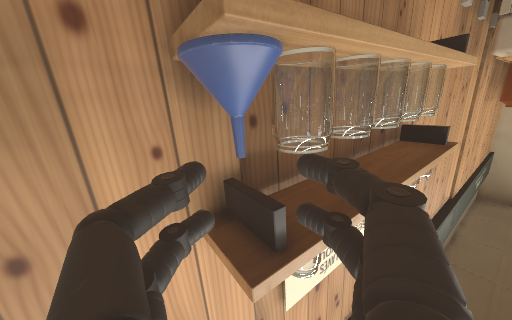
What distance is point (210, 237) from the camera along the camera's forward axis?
11.17 inches

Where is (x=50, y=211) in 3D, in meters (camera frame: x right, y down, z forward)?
(-0.220, 0.055, 0.212)

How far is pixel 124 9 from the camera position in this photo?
0.21 m

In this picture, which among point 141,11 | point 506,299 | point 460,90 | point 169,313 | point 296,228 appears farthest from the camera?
point 506,299

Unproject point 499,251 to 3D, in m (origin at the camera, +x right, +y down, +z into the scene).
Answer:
(2.569, 0.966, 2.089)

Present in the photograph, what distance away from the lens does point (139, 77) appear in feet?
0.77

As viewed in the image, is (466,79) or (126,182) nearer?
(126,182)

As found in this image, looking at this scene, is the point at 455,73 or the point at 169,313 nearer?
the point at 169,313

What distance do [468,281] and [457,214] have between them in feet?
2.04

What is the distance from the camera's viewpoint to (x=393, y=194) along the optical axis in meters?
0.07

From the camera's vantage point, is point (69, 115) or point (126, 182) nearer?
point (69, 115)

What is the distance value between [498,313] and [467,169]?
1.16 meters

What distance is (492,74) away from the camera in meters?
1.67

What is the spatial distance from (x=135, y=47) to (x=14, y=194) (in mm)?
193

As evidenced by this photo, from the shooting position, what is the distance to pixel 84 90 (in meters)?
0.21

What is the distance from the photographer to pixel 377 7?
0.53 metres

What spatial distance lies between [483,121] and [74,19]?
2.89 metres

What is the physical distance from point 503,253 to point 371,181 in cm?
335.0

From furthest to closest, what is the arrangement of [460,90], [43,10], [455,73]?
[460,90] → [455,73] → [43,10]

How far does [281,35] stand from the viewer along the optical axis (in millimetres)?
184

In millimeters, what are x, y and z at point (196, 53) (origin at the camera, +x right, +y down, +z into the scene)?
(-55, -98, 182)

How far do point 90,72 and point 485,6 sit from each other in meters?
1.84

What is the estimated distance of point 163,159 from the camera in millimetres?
269
